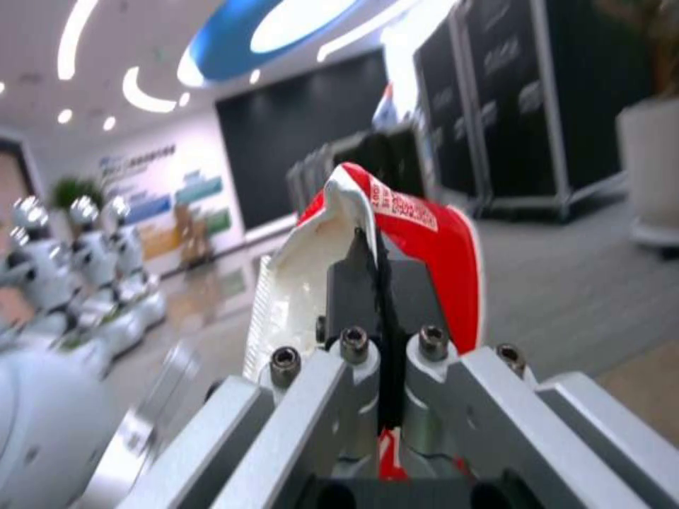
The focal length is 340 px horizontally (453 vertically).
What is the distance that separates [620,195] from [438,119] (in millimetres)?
1400

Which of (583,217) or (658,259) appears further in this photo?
(583,217)

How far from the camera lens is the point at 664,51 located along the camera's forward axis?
140.7 cm

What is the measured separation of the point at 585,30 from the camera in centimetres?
206.5

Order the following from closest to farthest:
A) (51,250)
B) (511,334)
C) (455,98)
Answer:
(511,334) < (51,250) < (455,98)

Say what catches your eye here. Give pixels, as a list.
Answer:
- red-white slipper [416, 248]

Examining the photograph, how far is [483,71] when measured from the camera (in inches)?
95.63

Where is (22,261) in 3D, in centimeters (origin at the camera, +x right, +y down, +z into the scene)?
(-198.2, 3.0, 213.6)

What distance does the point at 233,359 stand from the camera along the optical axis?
77.57 inches

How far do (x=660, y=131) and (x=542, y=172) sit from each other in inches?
34.76

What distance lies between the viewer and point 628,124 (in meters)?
1.443

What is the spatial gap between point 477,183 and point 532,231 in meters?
0.585

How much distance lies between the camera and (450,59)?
2.698 meters

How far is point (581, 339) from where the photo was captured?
114.8 cm

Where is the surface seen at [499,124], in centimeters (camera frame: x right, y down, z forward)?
(113.7, -69.5, 241.0)

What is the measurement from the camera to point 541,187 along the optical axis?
2258mm

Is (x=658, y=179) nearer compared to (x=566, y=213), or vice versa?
(x=658, y=179)

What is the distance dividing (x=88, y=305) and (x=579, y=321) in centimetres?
301.0
